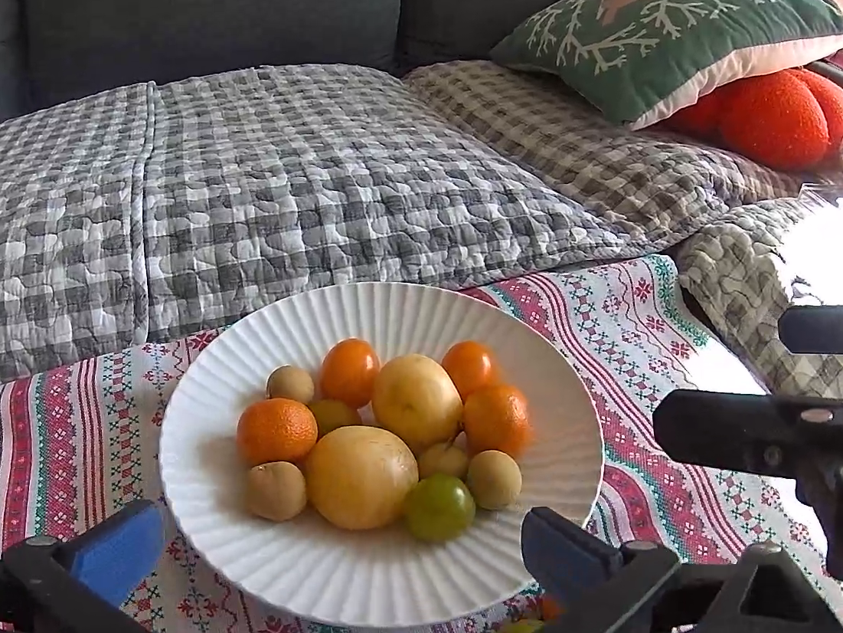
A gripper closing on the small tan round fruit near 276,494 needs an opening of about 25 millimetres.
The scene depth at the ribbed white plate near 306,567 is 224 millimetres.
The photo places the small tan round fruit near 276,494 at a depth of 240 millimetres.
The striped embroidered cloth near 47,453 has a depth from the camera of 298 millimetres.
